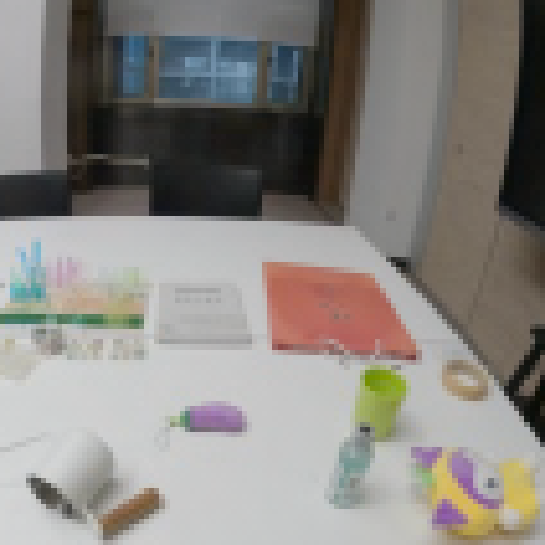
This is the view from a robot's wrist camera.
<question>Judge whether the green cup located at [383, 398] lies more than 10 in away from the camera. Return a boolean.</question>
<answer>true</answer>
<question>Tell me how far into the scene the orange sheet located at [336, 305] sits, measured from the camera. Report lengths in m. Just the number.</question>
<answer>0.986</answer>
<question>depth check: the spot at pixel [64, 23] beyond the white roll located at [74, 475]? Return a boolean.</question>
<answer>true</answer>
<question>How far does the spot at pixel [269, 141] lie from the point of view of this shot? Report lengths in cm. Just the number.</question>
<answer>497.8</answer>
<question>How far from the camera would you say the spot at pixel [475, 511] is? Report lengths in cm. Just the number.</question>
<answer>44.2</answer>
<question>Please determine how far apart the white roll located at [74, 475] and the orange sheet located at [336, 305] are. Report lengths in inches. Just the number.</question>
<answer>27.1</answer>
